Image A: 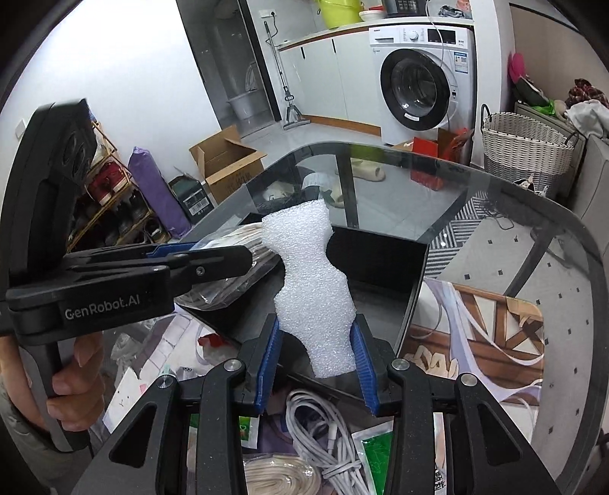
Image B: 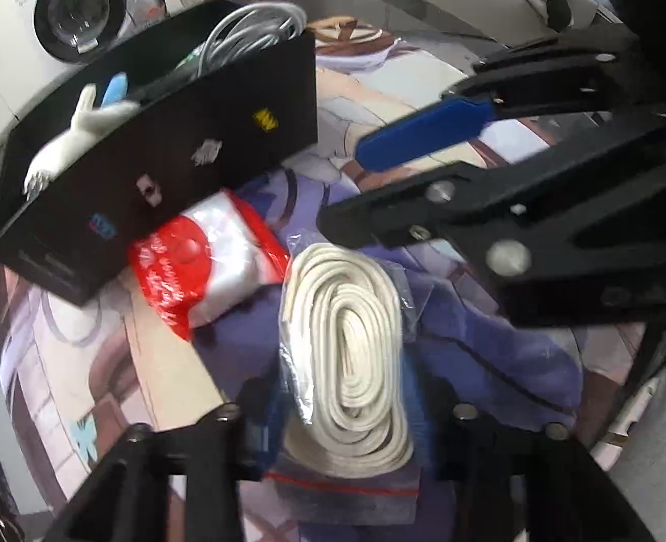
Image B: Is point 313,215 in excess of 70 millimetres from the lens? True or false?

true

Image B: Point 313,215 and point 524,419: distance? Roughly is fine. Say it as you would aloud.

one hundred forty-eight millimetres

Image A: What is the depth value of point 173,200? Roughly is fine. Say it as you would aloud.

one thousand forty-three millimetres

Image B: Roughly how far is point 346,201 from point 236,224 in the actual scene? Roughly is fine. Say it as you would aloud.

sixty-three millimetres

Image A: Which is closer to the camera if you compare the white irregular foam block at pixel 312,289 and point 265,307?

the white irregular foam block at pixel 312,289

